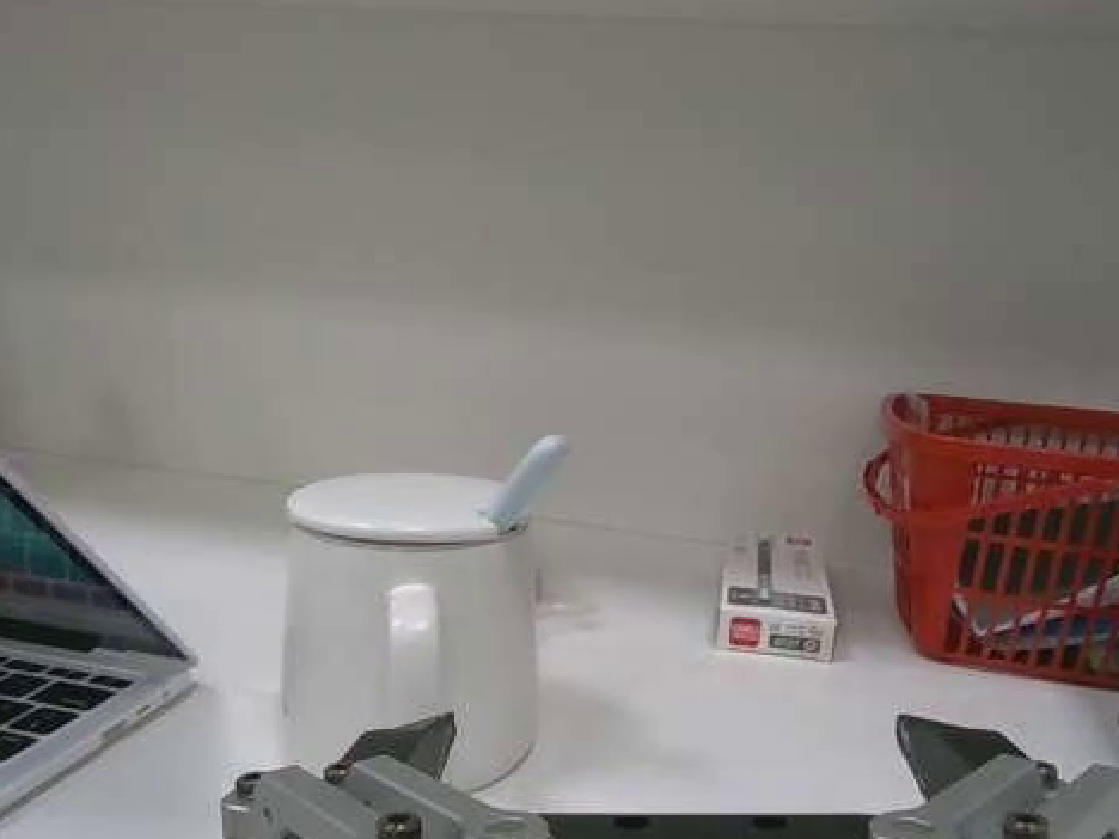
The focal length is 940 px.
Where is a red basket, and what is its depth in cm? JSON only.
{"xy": [1017, 505], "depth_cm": 42.3}
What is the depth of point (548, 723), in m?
0.380
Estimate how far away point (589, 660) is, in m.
0.444
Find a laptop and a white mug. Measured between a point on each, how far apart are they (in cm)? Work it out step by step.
Laptop: at (17, 653), depth ≈ 37.6 cm
White mug: at (412, 596), depth ≈ 28.7 cm
Difference in the image plane ≈ 18.5 cm
Depth difference = 37.6 − 28.7 = 8.9 cm
Straight-line distance = √(difference in the image plane² + depth difference²) = √(18.5² + 8.9²) = 20.5 cm
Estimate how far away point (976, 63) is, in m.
0.543
